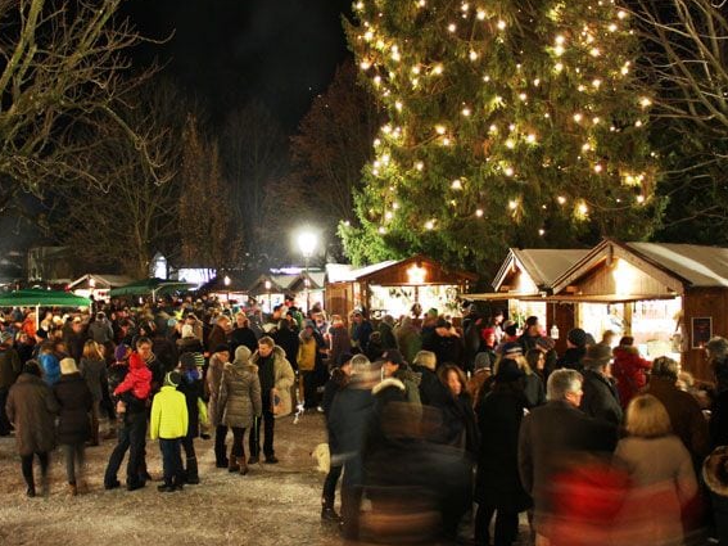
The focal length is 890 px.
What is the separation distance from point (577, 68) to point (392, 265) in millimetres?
7187

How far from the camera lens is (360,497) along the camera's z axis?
4781mm

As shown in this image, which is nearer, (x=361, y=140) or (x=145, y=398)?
(x=145, y=398)

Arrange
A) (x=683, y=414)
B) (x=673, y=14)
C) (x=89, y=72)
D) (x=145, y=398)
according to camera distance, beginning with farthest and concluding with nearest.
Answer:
(x=673, y=14) → (x=89, y=72) → (x=145, y=398) → (x=683, y=414)

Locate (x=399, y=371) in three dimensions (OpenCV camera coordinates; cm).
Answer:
(33, 92, 832)

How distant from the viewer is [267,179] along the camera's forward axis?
56374 mm

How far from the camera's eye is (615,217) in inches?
971

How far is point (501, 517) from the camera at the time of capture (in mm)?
7446

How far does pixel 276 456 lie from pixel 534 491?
23.5ft

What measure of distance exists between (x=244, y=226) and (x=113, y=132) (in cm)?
1664

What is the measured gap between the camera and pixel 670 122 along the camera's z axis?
24.4 m

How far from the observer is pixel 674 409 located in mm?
6985

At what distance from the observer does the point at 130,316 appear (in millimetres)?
22722

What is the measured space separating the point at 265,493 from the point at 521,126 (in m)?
16.0

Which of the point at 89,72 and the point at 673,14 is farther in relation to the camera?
the point at 673,14

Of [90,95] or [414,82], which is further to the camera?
[414,82]

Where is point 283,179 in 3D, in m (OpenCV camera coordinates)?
(-4.97, -5.74, 54.65)

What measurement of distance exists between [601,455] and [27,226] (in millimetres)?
77629

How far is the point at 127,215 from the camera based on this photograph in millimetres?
44140

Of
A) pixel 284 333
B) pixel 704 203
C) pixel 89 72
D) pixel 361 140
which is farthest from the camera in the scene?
pixel 361 140

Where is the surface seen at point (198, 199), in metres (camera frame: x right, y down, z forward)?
(-8.59, -3.79, 46.12)

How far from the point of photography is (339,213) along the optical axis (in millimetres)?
48734

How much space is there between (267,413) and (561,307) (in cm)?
953
